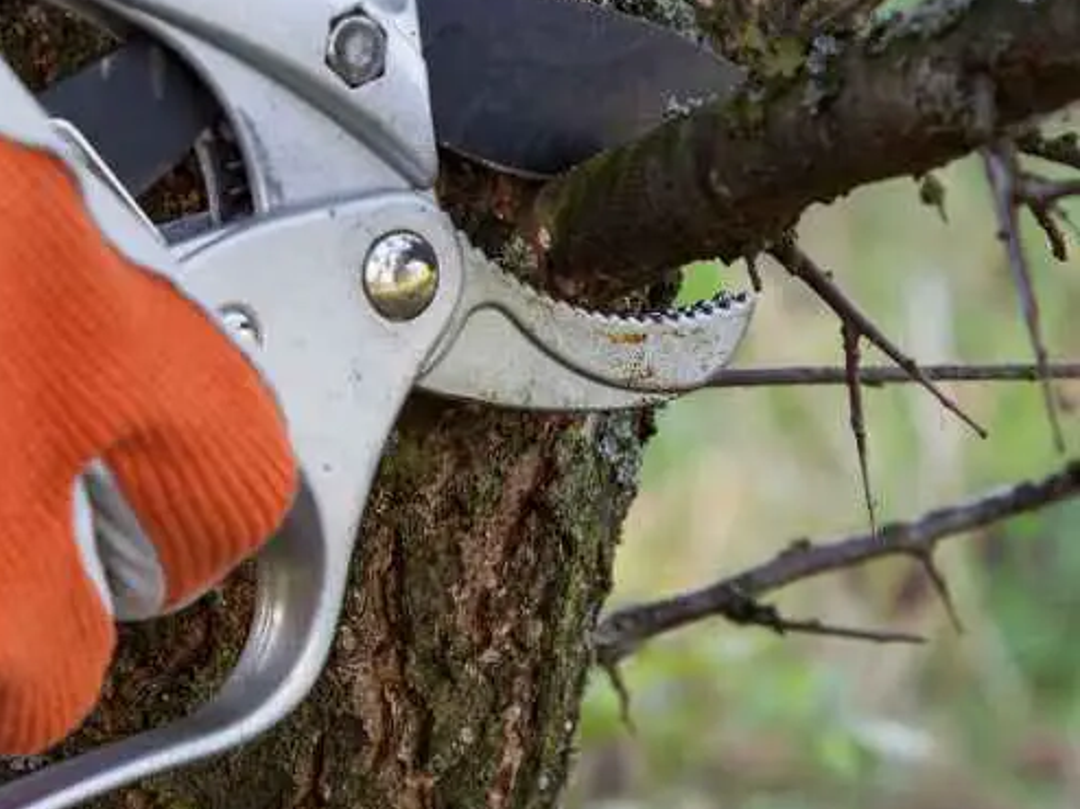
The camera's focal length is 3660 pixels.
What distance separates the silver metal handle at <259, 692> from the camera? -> 41.7cm
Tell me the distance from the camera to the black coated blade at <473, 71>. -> 43.6cm
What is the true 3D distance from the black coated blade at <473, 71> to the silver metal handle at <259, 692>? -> 7.9cm
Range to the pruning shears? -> 42.1cm
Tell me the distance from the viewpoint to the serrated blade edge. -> 44.2cm
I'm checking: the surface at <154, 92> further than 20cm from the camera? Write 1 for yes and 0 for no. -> 1
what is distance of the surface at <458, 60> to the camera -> 43.4cm
